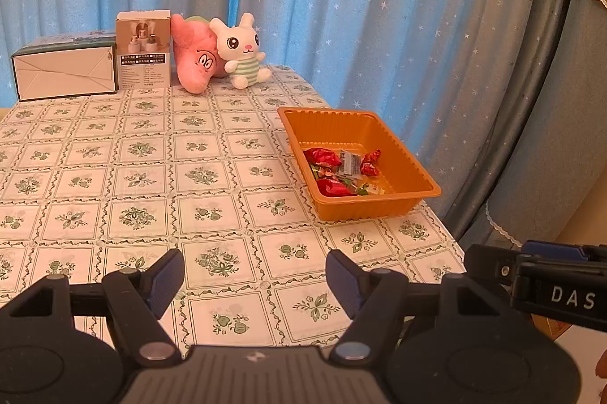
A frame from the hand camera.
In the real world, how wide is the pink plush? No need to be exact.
0.11m
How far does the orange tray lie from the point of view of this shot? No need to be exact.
0.67m
